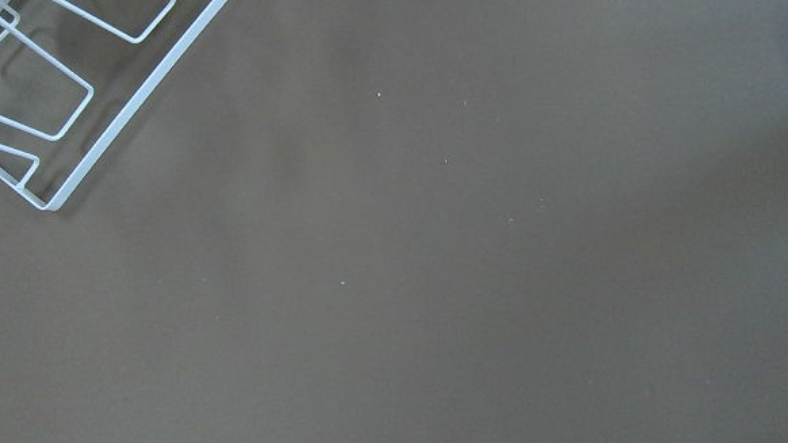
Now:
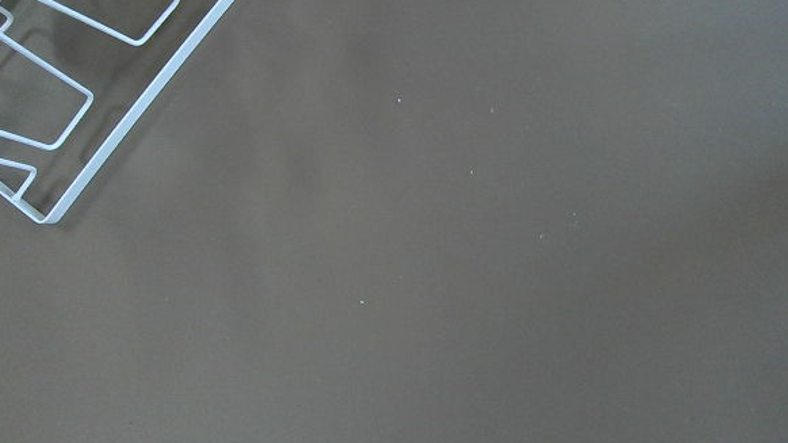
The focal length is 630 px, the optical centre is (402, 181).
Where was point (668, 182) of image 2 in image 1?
[631, 169]
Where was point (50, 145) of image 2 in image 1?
[53, 136]
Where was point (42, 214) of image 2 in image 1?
[43, 202]
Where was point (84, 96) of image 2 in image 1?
[85, 90]
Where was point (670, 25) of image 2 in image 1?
[632, 23]
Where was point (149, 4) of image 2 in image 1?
[147, 5]
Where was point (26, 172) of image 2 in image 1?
[30, 162]
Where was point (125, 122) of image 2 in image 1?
[123, 114]
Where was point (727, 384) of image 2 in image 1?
[689, 358]
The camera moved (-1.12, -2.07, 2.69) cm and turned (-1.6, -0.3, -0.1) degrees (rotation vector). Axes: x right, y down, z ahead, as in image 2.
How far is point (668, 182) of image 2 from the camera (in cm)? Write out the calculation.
In image 1: (631, 169)
Lens distortion: small
Corrected for the turn = (631, 169) rotated by (1.6, 0.3, 0.1) degrees = (635, 152)
Disparity in x = 635 - 668 = -33 px
Pixels from centre = 635 - 402 = 233 px
Depth = (focal length * move right - pixels from centre * move ahead) / disparity = (630 * (-1.12) - 233 * 2.69) / (-33) = (-705.6 - 626.77) / (-33) = -1332.37 / (-33) = 40.4 cm
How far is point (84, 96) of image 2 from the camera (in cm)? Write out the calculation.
In image 1: (85, 90)
Lens distortion: small
Corrected for the turn = (85, 90) rotated by (1.6, 0.3, 0.1) degrees = (88, 72)
Disparity in y = 72 - 96 = -24 px
Pixels from centre = 72 - 181 = -109 px
Depth = (focal length * move down - pixels from centre * move ahead) / disparity = (630 * (-2.07) - (-109) * 2.69) / (-24) = (-1304.1 - (-293.21)) / (-24) = -1010.89 / (-24) = 42.1 cm
